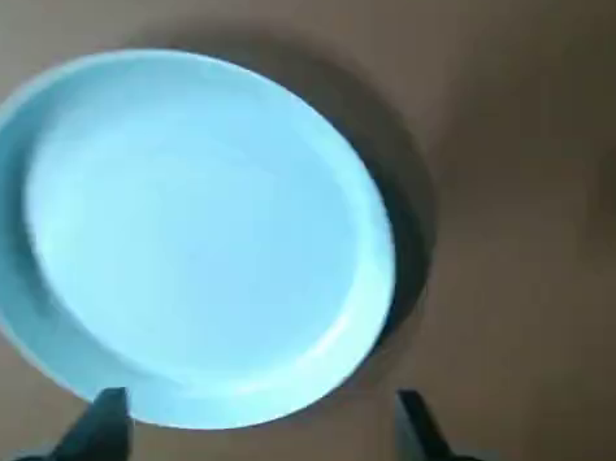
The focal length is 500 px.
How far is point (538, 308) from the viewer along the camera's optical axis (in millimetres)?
238

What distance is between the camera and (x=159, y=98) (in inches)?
7.75

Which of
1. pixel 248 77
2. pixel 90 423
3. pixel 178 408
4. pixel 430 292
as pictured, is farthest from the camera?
pixel 178 408

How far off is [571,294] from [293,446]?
0.552ft

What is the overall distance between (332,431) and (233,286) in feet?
0.353

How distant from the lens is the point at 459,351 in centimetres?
25.1

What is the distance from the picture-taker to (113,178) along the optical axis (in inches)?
8.42

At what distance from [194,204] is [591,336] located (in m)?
0.198

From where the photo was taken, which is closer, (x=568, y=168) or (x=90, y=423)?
(x=90, y=423)

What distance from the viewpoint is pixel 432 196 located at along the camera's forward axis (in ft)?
0.704

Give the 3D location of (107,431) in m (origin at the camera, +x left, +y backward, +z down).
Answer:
(0.050, -0.124, 0.050)

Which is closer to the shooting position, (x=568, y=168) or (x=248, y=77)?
(x=248, y=77)

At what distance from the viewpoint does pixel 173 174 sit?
0.695 feet

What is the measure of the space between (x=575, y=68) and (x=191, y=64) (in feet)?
0.471

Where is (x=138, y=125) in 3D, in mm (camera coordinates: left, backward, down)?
(69, -203, -43)

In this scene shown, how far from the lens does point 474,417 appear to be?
0.890 ft

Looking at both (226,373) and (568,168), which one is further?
(226,373)

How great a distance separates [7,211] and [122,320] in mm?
74

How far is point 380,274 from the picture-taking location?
0.724ft

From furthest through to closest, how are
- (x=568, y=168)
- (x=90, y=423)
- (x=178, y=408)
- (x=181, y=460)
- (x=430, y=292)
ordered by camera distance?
(x=181, y=460)
(x=178, y=408)
(x=430, y=292)
(x=568, y=168)
(x=90, y=423)

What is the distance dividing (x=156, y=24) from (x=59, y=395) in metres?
0.208

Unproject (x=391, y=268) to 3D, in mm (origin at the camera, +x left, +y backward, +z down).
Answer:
(-35, -214, 16)

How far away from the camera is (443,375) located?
0.850ft
